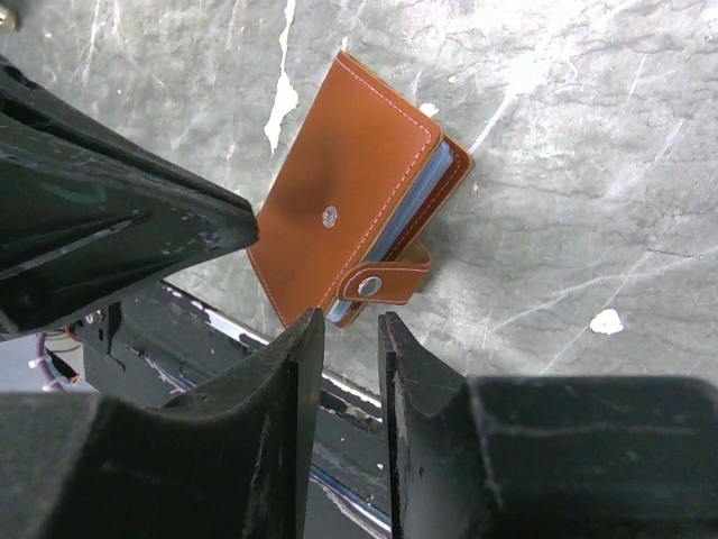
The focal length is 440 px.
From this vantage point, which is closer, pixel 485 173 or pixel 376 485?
pixel 485 173

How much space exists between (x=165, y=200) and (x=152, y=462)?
0.111m

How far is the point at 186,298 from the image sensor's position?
0.955 feet

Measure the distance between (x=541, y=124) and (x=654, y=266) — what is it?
0.062 metres

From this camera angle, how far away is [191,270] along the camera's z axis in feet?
0.937

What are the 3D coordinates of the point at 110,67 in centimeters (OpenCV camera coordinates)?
(-17.7, -13.6, 30.0)

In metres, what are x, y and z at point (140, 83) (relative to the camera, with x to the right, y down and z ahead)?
(-0.148, -0.119, 0.285)

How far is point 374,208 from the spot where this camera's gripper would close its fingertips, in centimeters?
3.8

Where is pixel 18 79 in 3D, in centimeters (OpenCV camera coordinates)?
(-10.4, -5.6, 13.1)

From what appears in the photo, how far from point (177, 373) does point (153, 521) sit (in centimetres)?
29.1

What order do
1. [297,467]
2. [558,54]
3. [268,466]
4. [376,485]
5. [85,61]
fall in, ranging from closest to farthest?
[268,466] → [297,467] → [558,54] → [376,485] → [85,61]

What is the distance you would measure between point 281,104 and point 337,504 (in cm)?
21.2

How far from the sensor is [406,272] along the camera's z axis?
0.559 ft

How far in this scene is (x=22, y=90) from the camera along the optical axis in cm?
12.9

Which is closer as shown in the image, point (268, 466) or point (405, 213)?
point (268, 466)

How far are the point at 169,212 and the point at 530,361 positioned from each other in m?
0.142

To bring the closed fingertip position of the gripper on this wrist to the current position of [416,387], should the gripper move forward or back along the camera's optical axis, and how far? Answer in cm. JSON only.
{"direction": "back", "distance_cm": 6.8}

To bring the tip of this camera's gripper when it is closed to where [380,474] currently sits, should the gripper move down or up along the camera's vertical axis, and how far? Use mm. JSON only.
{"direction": "down", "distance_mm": 88}

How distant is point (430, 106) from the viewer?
0.180 m

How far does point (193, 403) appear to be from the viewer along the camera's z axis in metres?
0.071

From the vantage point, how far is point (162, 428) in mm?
42

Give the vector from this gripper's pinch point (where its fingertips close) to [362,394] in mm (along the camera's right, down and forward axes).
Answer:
(1, 48, 72)

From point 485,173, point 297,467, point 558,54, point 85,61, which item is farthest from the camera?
point 85,61

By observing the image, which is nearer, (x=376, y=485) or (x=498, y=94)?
(x=498, y=94)

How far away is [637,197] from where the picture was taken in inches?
5.74

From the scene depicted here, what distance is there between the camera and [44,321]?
138mm

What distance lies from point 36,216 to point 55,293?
0.095 ft
